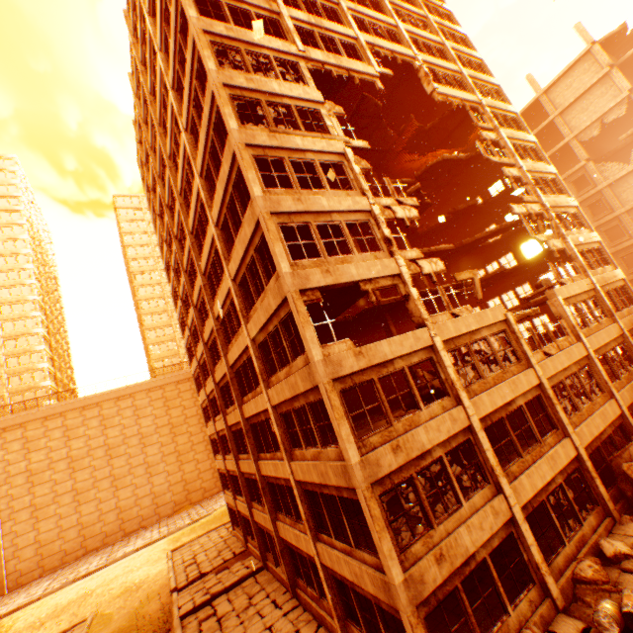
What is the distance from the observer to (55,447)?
40219 mm

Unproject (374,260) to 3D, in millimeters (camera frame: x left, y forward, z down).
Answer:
(-2248, 12297, -2171)

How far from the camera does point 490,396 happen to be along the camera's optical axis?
11977 millimetres

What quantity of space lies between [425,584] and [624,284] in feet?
80.7

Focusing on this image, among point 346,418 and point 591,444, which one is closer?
point 346,418

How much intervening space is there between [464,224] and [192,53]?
77.7 feet

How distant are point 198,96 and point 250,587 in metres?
26.4

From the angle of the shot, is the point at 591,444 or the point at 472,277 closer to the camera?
the point at 591,444

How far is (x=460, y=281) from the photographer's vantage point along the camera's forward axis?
17969 mm

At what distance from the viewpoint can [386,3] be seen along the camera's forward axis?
22312 mm

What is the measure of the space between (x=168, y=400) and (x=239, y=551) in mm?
29418

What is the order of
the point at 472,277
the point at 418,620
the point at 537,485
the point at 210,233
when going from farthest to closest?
1. the point at 472,277
2. the point at 210,233
3. the point at 537,485
4. the point at 418,620

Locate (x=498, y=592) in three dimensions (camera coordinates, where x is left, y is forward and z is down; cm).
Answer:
(-536, 930, 813)

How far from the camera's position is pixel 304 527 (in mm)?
13180

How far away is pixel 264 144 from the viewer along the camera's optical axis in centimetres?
1198

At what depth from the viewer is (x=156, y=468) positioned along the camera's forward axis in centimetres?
4378

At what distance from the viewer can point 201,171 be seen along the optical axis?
15.9 metres

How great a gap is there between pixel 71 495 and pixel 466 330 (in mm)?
49777

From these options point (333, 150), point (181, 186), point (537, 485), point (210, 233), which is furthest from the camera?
point (181, 186)

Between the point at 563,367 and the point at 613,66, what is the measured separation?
34310mm

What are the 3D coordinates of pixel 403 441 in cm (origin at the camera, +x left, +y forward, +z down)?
(-264, 966, 382)

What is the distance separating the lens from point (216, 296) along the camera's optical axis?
18391 millimetres

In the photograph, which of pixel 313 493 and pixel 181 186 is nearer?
pixel 313 493
